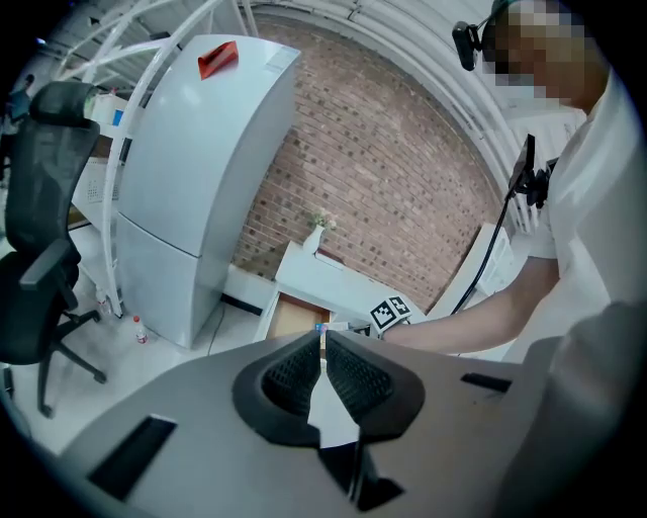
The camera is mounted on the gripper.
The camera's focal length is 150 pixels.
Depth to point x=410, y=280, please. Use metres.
1.52 m from the camera.
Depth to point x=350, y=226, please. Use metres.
1.22 m from the camera.
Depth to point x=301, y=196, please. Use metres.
1.09 m from the camera.
